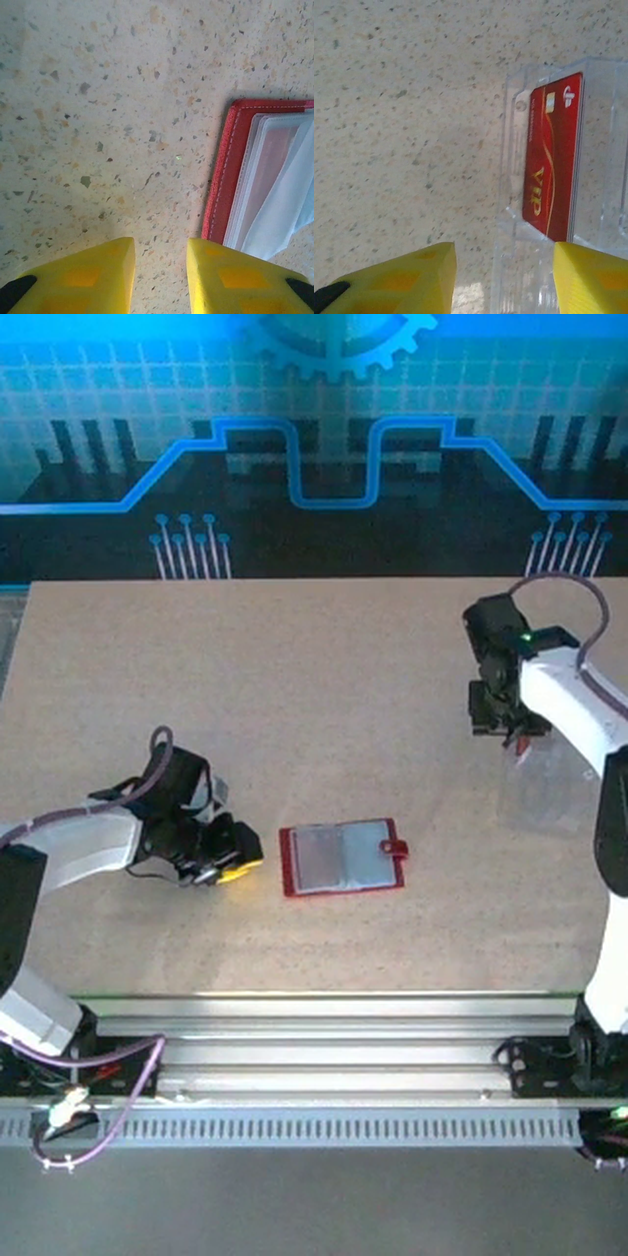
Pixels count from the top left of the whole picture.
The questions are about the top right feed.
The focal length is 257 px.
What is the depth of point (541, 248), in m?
0.183
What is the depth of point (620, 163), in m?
0.187
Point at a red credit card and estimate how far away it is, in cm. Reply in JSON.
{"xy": [553, 164], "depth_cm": 13.9}
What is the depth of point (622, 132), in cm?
18.6
